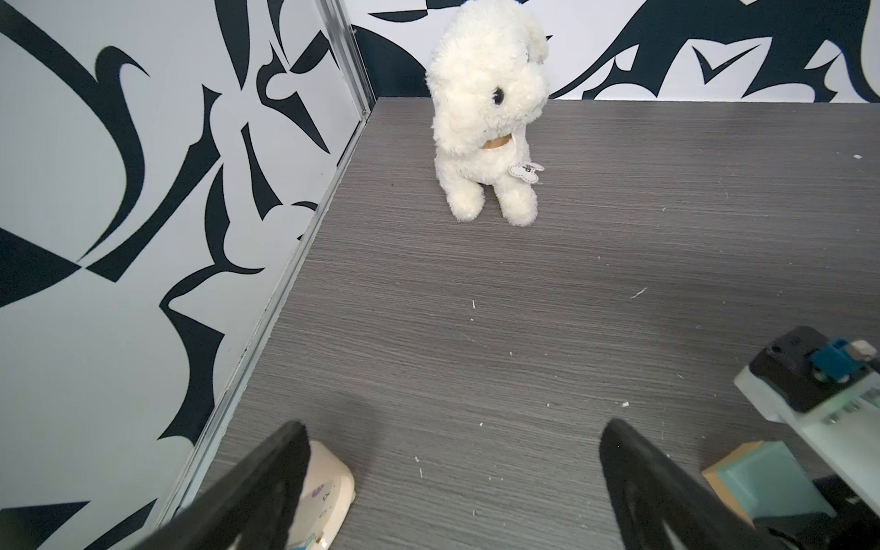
**Question:** The white plush dog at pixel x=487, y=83 is on the left or the right of the end effector?
**Answer:** right

**Question:** Please report the up or down distance, in the wrist camera image, between the gripper's pointing line and the white plush dog. Use cm.
**Answer:** up by 9.9 centimetres

**Question:** Is the gripper going to be short of the white plush dog even after moving 20 centimetres in the direction it points? True or false?
**Answer:** true

